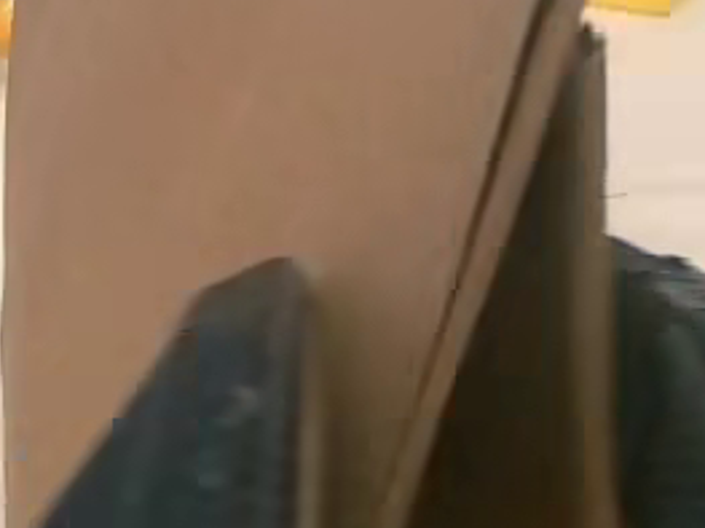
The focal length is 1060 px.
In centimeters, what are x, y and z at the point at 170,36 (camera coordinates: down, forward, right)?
(-2.9, 13.3, -2.3)

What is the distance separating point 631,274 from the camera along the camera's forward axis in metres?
0.079

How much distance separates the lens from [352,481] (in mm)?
86

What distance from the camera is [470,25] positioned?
0.252 ft

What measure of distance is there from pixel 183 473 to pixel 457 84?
0.111 feet

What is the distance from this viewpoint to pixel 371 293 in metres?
0.086

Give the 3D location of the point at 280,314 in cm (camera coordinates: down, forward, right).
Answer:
(0.4, 7.6, -0.5)

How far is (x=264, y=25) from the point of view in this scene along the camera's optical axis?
0.363 feet

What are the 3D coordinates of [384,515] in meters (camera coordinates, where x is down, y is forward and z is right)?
(0.020, 0.084, 0.003)

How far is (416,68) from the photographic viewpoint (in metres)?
0.083

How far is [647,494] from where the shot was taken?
0.074 m

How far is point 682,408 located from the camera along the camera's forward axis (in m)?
0.070

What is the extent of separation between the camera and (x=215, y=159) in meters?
0.118

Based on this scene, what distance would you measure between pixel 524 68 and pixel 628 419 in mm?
26
